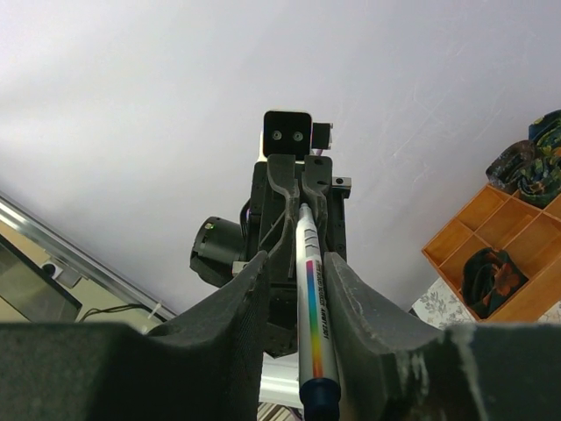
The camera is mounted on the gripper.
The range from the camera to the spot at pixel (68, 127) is 68.3 cm.
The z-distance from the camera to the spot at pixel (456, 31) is 64.3 cm.
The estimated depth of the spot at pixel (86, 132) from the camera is 68.6 cm.
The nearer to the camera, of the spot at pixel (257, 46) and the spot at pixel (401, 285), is the spot at pixel (257, 46).
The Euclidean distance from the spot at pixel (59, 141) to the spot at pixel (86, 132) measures 5.2 cm.
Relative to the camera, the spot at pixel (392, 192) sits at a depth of 71.1 cm.
